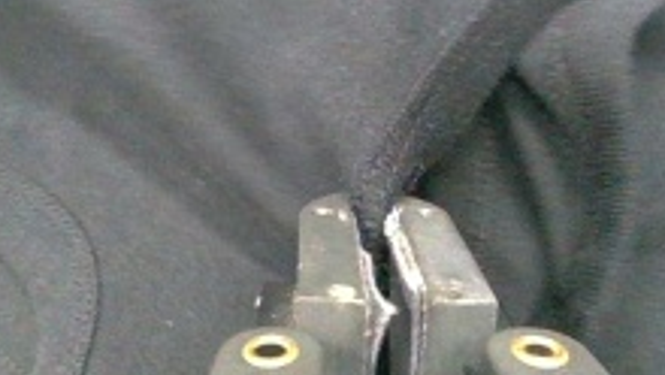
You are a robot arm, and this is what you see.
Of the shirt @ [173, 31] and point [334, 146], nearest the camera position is point [334, 146].
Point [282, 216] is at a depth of 12.9 cm.
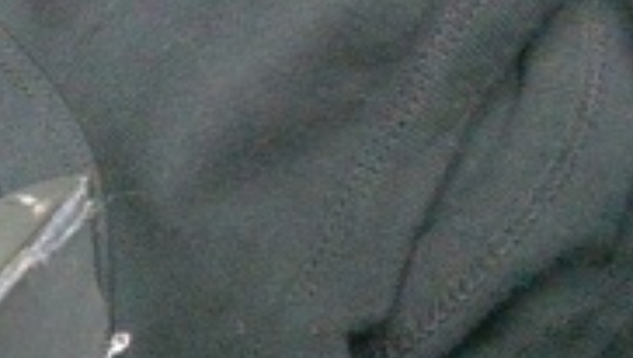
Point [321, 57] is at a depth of 15.6 cm.
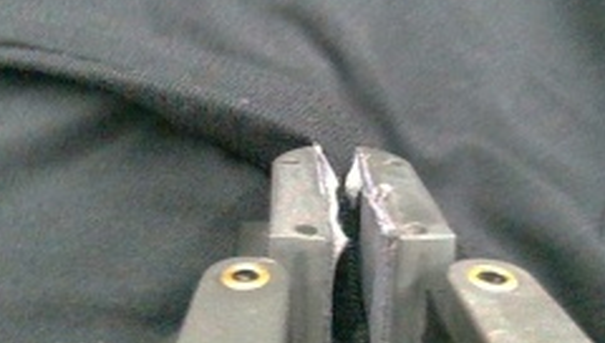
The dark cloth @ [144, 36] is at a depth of 12.7 cm.
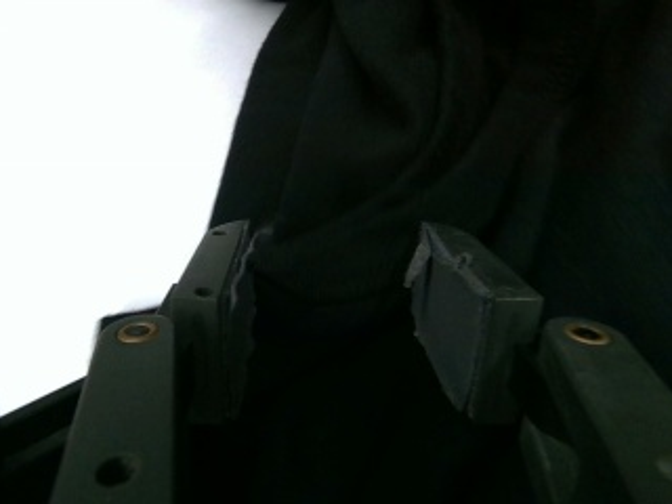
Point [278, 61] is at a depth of 15.7 cm.
